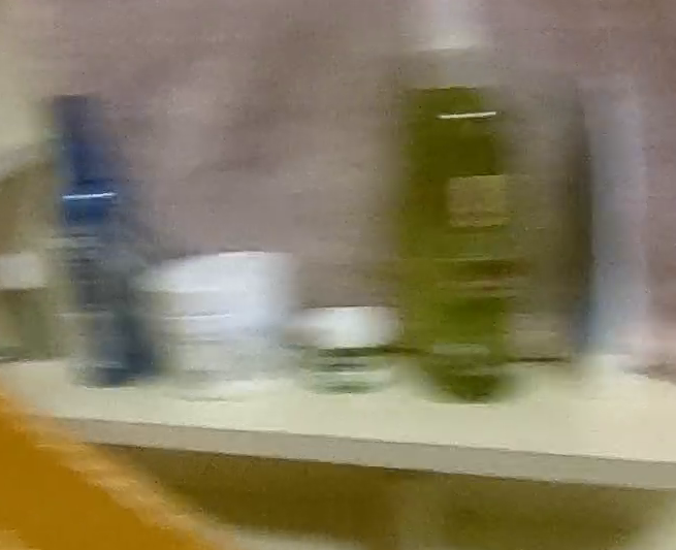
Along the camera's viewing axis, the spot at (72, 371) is 41cm out.
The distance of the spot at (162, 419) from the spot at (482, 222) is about 17cm.
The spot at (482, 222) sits 32cm from the camera.
